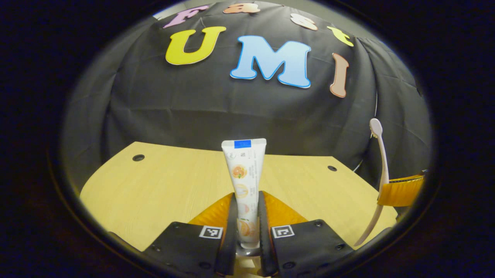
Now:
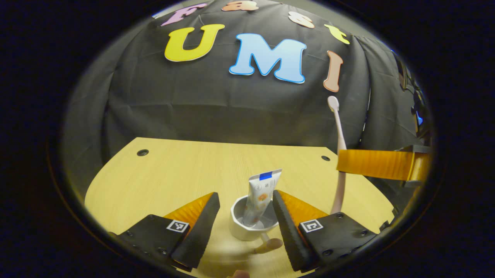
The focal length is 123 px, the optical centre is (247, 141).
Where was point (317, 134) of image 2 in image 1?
[323, 142]
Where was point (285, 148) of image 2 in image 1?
[289, 157]
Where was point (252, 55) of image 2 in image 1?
[254, 57]
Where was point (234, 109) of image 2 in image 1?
[235, 115]
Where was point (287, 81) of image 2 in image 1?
[292, 86]
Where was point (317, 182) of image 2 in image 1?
[323, 195]
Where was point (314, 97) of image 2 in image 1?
[321, 102]
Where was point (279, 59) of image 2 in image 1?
[283, 62]
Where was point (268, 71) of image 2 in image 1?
[271, 74]
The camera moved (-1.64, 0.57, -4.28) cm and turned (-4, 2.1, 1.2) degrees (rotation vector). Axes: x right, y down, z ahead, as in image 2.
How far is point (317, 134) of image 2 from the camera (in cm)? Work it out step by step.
Match in image 1: (323, 142)
Lens distortion: too large to triangulate
Depth ≈ 71.3 cm
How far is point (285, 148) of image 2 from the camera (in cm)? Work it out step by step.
Match in image 1: (289, 157)
Lens distortion: small
With the camera's turn undone = (289, 157) rotated by (4, -2.1, -1.2) degrees = (284, 147)
Parallax in x = 284 - 285 = -1 px, too small to triangulate
Depth ≈ 69.8 cm
